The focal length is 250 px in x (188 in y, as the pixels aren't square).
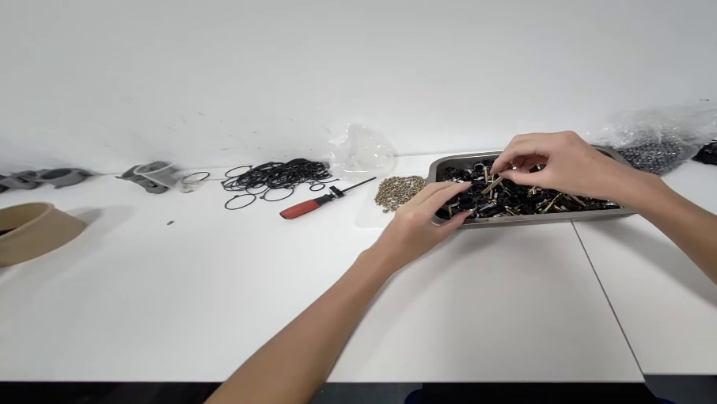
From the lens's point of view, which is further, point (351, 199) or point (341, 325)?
point (351, 199)

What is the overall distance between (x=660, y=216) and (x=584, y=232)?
138 millimetres

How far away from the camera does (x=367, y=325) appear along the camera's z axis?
0.908 ft

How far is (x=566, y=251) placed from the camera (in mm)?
240

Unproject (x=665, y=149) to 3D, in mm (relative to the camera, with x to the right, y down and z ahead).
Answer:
(450, -115, 252)

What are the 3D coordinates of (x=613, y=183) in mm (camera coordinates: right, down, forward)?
(204, -24, 152)

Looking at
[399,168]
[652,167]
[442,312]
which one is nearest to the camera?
[442,312]

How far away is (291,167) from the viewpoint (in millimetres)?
657

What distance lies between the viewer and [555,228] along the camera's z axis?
10.75 inches

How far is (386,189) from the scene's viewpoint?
1.582 ft

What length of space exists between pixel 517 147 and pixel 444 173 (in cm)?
22.8

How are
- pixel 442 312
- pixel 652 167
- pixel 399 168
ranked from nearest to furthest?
pixel 442 312
pixel 652 167
pixel 399 168

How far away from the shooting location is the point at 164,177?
78.3 cm

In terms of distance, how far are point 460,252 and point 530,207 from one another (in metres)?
0.127

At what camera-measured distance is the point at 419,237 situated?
25.7 cm

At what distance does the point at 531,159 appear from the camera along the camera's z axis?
0.787ft

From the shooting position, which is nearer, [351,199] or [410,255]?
[410,255]

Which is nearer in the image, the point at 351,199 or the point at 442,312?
the point at 442,312

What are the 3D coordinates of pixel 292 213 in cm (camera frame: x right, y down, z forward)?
(-9.9, 2.7, 49.1)

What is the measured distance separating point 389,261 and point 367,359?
4.86 inches

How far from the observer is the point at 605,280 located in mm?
196

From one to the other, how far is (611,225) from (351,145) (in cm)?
48.5

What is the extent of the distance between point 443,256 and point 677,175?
0.433m
